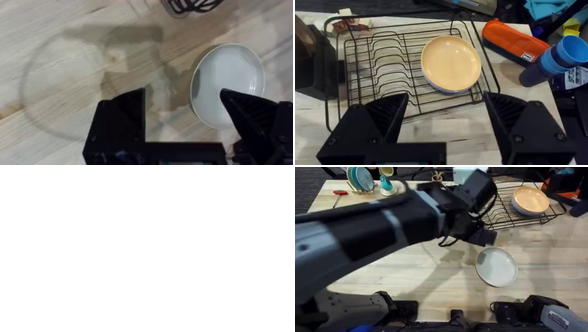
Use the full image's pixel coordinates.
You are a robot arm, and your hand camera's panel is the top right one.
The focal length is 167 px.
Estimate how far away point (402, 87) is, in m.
0.49
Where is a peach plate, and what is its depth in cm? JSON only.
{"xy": [451, 63], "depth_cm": 49.6}
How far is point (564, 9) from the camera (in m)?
1.52
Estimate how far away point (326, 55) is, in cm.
40.2
